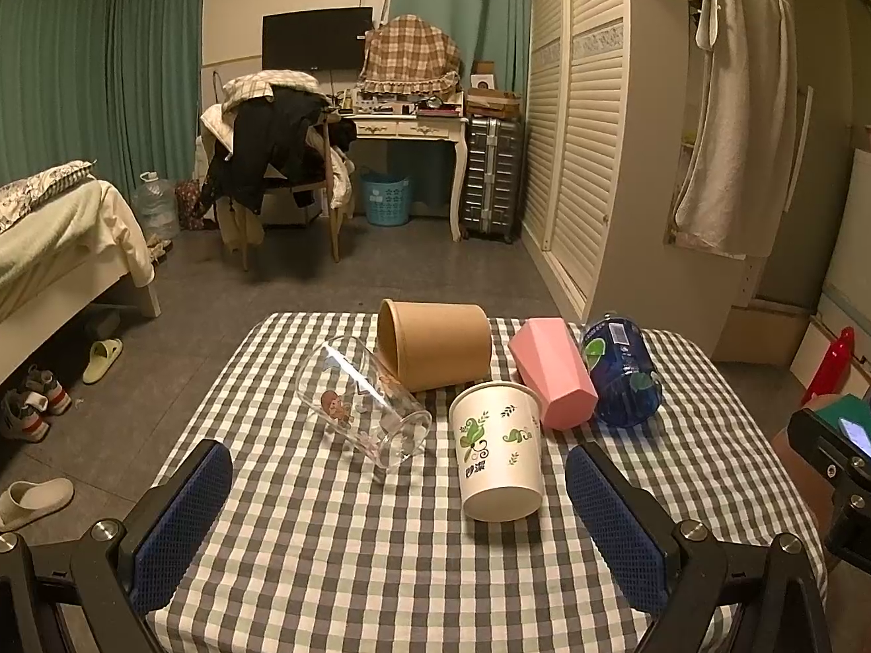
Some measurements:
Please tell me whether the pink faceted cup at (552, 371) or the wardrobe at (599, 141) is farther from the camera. wardrobe
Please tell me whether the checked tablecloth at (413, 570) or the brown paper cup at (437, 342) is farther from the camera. brown paper cup
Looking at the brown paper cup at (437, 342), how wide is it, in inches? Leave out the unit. 3.0
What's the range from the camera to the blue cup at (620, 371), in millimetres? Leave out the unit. 310
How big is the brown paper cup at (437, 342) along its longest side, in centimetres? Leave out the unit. 11.2
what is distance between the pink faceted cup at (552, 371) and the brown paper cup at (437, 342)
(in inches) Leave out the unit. 4.1
